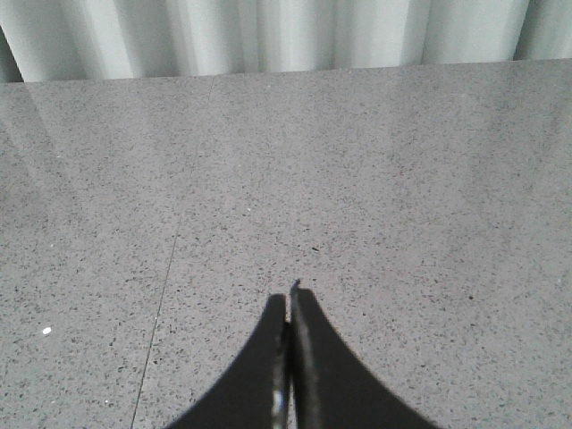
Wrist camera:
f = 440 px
How do point x=259, y=101 and point x=71, y=343 compare, which is closer to the camera? Answer: point x=71, y=343
Please tell me the depth of point x=185, y=30 as seen from the camera. (Unit: centimetres) No need to be exact. Answer: about 62 cm
Which has the lower depth value, point x=124, y=283 or point x=432, y=131? Answer: point x=124, y=283
Along the viewing direction, how far away is point x=202, y=14? (Unit: centimetres) No need to be exact. Answer: about 59 cm
How far does the camera sit from point x=107, y=297? (Unit: centimetres) No need to be exact. Answer: about 35 cm
How far is point x=202, y=14 located from point x=107, y=297? (Unit: centimetres) No need to be exact. Answer: about 41 cm
From point x=71, y=343, how far is point x=432, y=131? (Unit: centimetres) No need to be exact. Answer: about 42 cm
